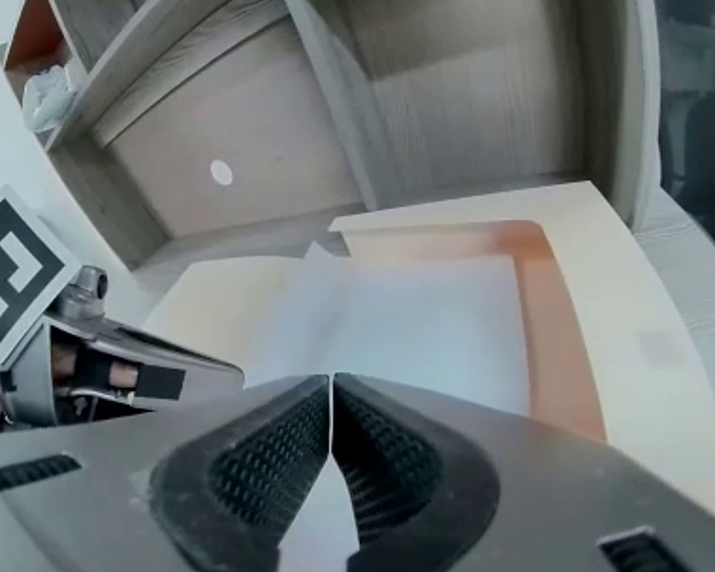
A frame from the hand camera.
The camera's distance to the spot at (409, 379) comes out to 204 mm.
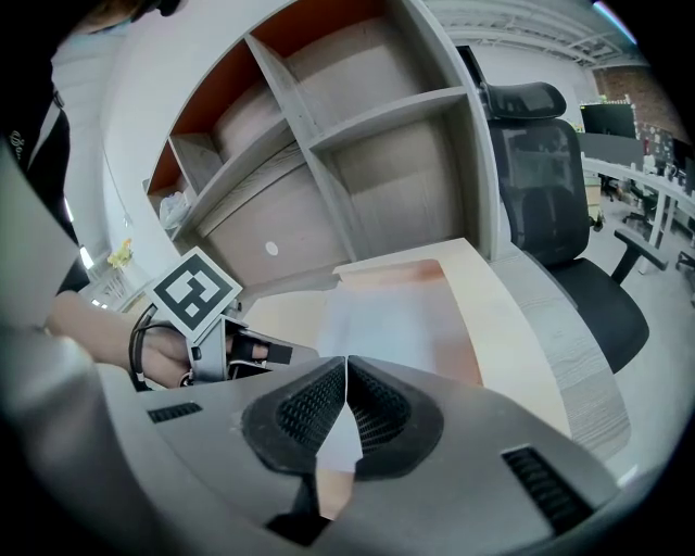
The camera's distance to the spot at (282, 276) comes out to 573 mm.
